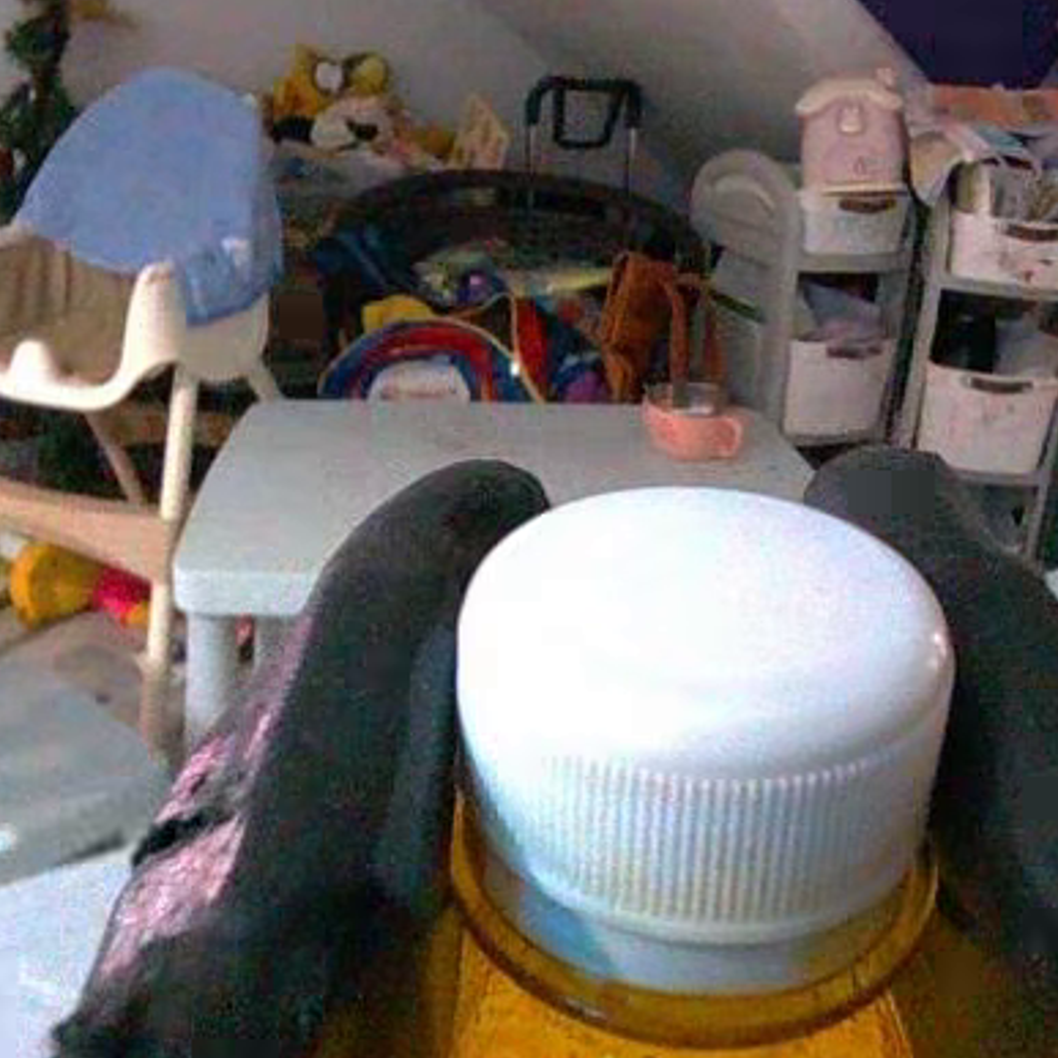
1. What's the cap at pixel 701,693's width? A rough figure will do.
Around 3 cm across.
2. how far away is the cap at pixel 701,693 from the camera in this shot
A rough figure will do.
It's 6 cm away.
